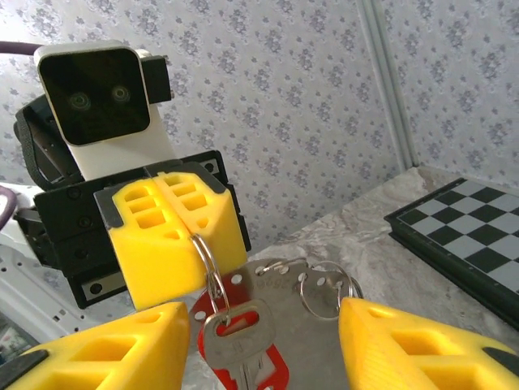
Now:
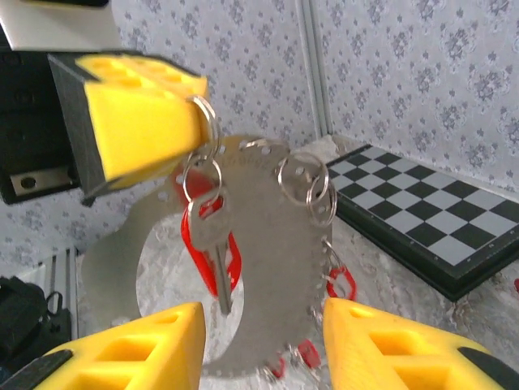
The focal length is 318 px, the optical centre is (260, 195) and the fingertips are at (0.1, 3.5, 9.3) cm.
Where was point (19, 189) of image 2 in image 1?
[89, 295]
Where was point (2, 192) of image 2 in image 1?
[76, 299]
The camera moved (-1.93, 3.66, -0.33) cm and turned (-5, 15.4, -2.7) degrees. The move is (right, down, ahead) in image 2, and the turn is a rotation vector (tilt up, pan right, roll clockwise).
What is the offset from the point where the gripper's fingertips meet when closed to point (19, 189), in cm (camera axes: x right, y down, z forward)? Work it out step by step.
In image 1: (89, 295)
Lens distortion: small
Corrected for the turn = (89, 295) rotated by (5, -15.4, 2.7) degrees = (-42, 271)
Parallax in y = 271 - 189 = 82 px
Pixels from centre = 271 - 195 = 76 px
Depth = (focal length * move down - pixels from centre * move ahead) / parallax = (318 * 3.66 - 76 * (-0.33)) / 82 = (1163.88 - (-25.08)) / 82 = 1188.96 / 82 = 14.5 cm
Right of the camera = (x - centre x) * depth / focal length = (19 - 260) * 14.5 / 318 = -11.0 cm
Down from the camera = (y - centre y) * depth / focal length = (189 - 195) * 14.5 / 318 = -0.3 cm
From the fingertips = (right, down, depth) - fingertips = (-11.0, -0.3, 14.5) - (0.1, 3.5, 9.3) = (-11.1, -3.8, 5.2) cm
Would the fingertips close on that exact spot? no
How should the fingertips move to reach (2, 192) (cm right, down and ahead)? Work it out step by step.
In image 1: (76, 299)
Lens distortion: small
Corrected for the turn = (76, 299) rotated by (5, -15.4, 2.7) degrees = (-61, 276)
Parallax in y = 276 - 192 = 84 px
Pixels from centre = 276 - 195 = 81 px
Depth = (focal length * move down - pixels from centre * move ahead) / parallax = (318 * 3.66 - 81 * (-0.33)) / 84 = (1163.88 - (-26.73)) / 84 = 1190.61 / 84 = 14.2 cm
Right of the camera: about -11.7 cm
Down from the camera: about -0.1 cm
From the fingertips = (right, down, depth) - fingertips = (-11.7, -0.1, 14.2) - (0.1, 3.5, 9.3) = (-11.8, -3.6, 4.9) cm
Would the fingertips close on that exact spot? no
